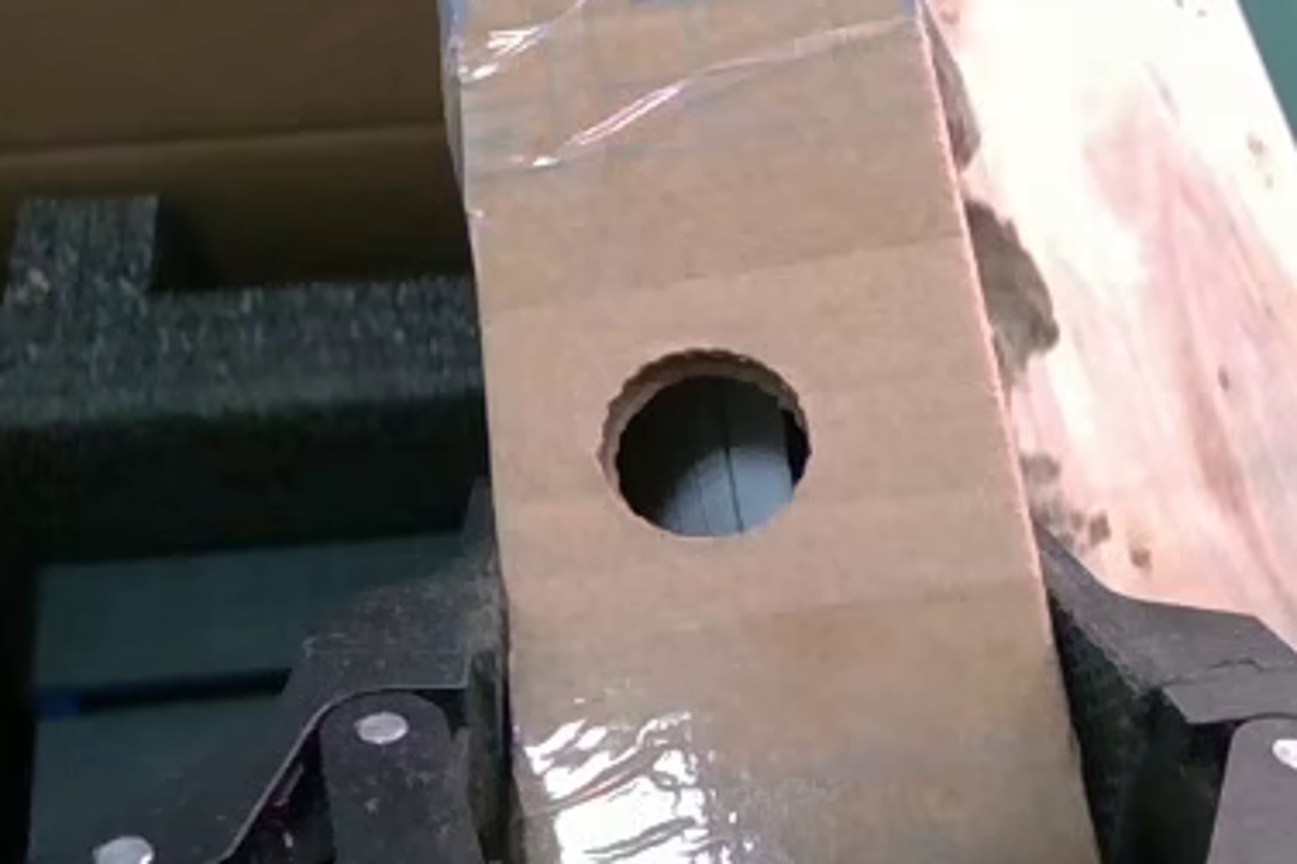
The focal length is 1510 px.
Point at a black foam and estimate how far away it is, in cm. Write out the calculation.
Location: (104, 418)
Edges: (45, 204), (171, 551)
Size in the image = √((171 − 45)² + (551 − 204)²) = 369 px
Physical size ≈ 10.6 cm
Depth = focal length × physical size ÷ size in the image = 1510 × 10.6 ÷ 369 = 43.4 cm
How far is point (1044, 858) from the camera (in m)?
0.129
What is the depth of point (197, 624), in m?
0.455
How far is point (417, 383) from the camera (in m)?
0.403
